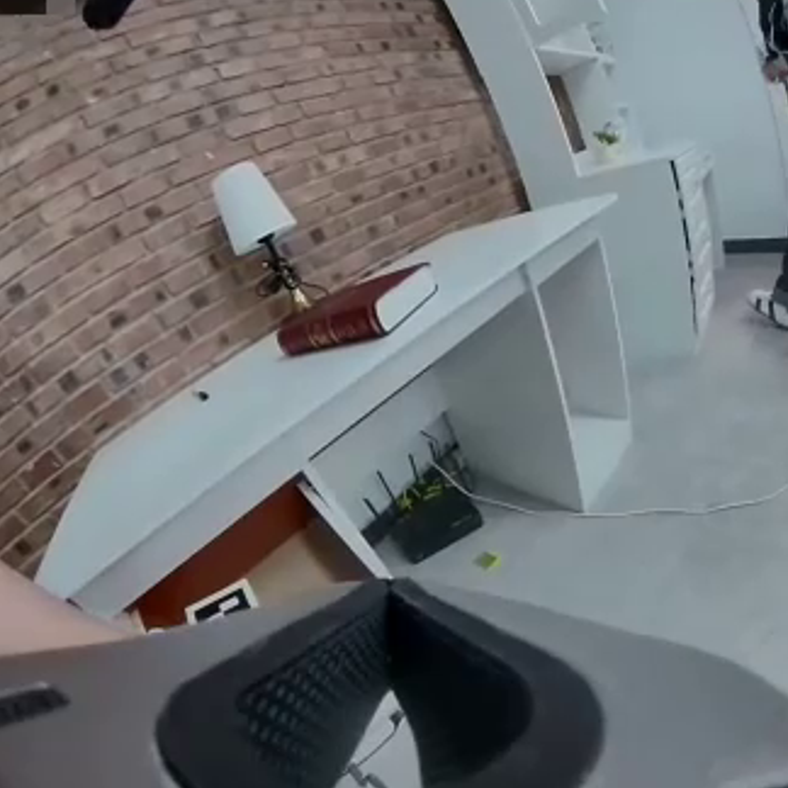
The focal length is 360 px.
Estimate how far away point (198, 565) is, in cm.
44.0
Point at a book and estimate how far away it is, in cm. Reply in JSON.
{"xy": [358, 307], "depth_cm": 44.7}
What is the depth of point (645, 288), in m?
1.206
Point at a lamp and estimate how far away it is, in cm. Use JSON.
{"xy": [249, 210], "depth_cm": 70.8}
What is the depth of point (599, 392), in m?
1.036
